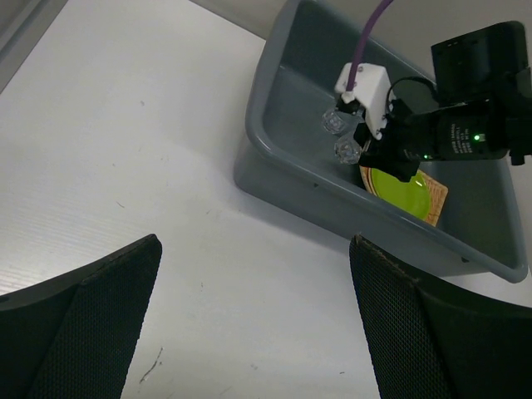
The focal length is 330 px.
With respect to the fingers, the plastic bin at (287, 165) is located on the right.
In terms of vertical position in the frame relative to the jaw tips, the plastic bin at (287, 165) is further up.
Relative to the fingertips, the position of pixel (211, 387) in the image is lower.
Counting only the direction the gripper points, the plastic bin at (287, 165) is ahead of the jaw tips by 19.1 centimetres.
